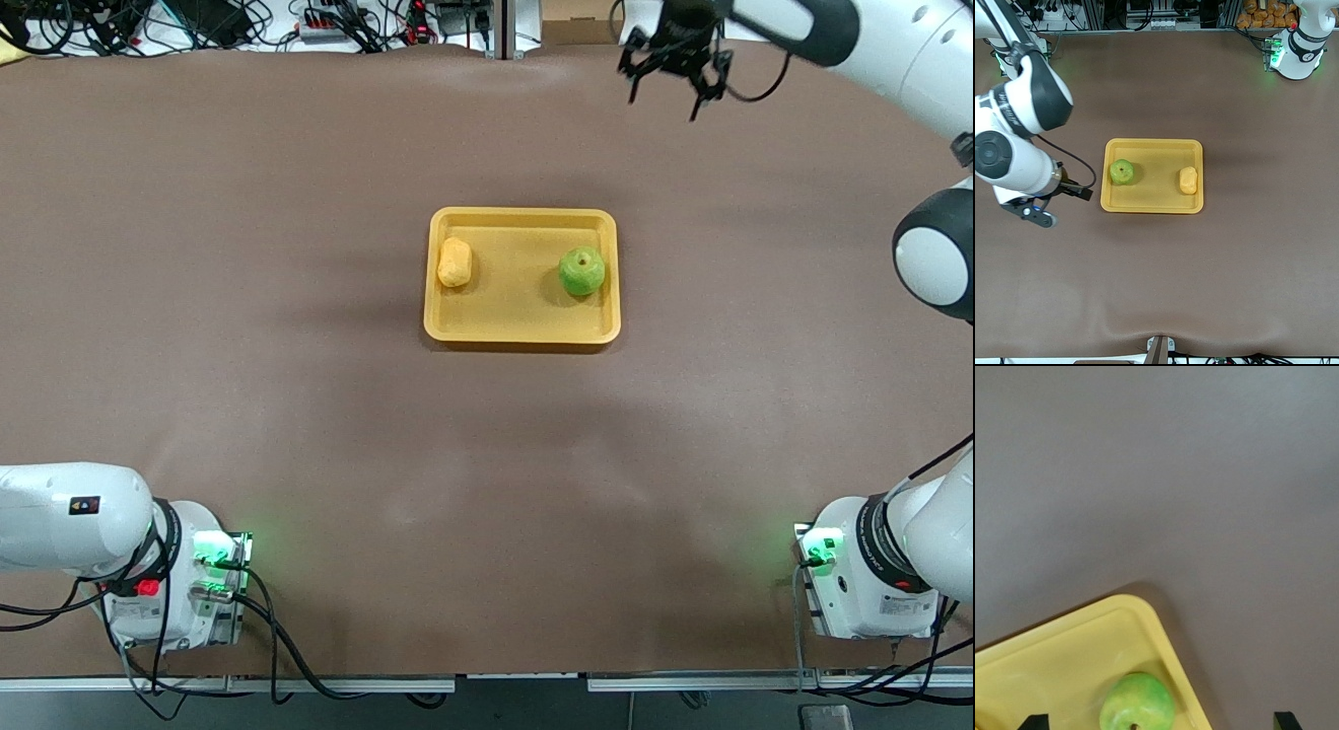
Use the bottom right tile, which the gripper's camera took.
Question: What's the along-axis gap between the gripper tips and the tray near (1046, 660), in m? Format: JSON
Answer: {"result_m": 0.271}

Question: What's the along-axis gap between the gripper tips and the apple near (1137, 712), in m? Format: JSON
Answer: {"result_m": 0.215}

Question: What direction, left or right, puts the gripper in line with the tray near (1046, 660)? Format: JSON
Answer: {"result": "left"}

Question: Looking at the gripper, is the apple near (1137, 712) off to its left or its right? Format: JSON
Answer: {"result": "left"}

